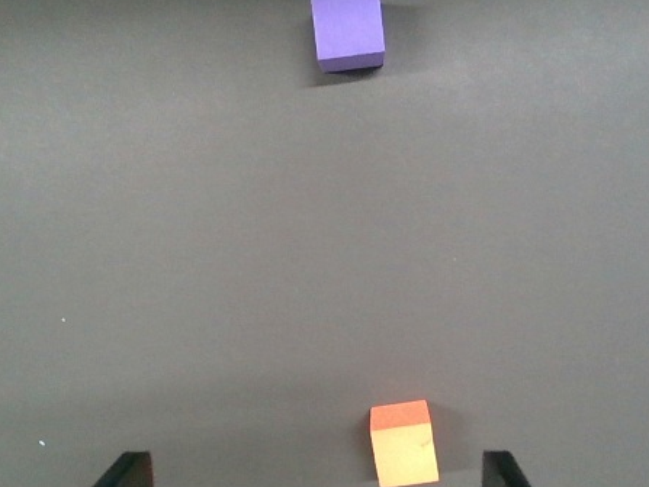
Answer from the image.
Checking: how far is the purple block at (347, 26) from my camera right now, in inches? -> Around 20.7 inches.
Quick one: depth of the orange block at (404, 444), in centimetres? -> Roughly 56.4 centimetres.
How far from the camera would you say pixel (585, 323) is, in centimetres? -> 58.0 centimetres.
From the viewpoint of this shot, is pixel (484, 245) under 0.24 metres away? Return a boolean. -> False
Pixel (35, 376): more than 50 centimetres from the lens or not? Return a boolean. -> True
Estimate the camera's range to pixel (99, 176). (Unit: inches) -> It's about 23.9 inches away.
